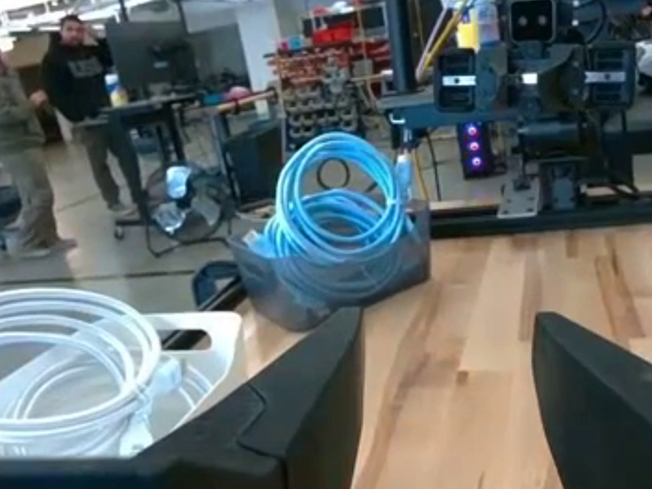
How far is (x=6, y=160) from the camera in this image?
3746mm

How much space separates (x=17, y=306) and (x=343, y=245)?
0.27 m

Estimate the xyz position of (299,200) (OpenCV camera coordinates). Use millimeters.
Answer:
(-23, -40, 555)

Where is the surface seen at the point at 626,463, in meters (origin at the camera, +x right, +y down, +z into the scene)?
(0.036, 0.026, 0.068)

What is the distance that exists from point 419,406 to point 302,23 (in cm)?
445.3

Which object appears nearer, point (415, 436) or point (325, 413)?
point (325, 413)

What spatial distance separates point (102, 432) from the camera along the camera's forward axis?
391mm

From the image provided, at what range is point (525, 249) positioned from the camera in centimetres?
57.1

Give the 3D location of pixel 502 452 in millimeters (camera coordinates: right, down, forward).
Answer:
(102, 120, 337)

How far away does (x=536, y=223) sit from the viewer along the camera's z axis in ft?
2.04

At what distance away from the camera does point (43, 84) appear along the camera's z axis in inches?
147.82

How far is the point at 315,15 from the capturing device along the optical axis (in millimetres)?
4374

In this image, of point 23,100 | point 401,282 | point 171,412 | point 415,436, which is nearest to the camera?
point 415,436

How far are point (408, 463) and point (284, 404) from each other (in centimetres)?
30.8

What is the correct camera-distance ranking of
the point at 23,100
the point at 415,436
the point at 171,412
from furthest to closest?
the point at 23,100 > the point at 171,412 > the point at 415,436

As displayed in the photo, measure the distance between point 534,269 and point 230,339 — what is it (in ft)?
0.89

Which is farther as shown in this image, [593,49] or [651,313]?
[593,49]

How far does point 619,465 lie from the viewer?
0.07 m

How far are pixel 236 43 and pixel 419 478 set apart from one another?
4540 millimetres

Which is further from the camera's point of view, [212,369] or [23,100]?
[23,100]

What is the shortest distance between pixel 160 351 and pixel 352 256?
0.19 meters

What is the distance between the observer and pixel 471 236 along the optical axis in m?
0.65

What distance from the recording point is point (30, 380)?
1.462ft
